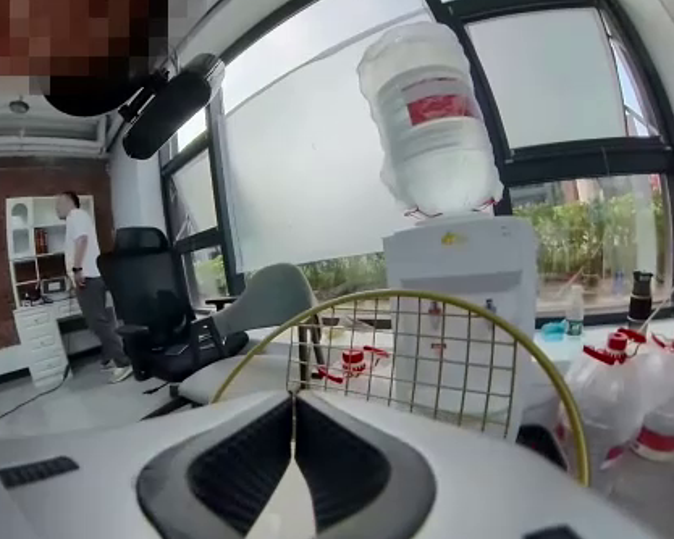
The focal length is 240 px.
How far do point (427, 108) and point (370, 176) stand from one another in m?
0.798

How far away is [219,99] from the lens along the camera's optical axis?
1.614 m

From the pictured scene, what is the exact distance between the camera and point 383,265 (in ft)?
4.331

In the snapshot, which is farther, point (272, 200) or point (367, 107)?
point (272, 200)

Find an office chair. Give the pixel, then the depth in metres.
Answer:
(149, 296), 1.107 metres

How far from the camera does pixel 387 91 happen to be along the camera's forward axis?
1.650 feet

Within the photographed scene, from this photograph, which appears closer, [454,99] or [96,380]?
[454,99]

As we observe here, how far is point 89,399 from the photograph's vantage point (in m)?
1.318

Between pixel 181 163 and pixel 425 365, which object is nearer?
pixel 425 365

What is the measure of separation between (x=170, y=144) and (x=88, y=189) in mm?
1413

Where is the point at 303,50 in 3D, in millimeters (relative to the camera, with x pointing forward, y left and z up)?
(1253, 158, 1409)

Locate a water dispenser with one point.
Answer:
(458,263)

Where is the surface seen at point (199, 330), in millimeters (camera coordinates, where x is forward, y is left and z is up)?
(891, 563, -256)

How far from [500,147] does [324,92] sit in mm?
985

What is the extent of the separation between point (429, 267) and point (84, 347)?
3730 millimetres

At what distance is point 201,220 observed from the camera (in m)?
1.966

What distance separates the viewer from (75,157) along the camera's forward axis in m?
1.821

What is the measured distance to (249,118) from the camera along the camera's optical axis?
152.9 cm

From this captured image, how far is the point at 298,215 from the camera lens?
148.2 cm
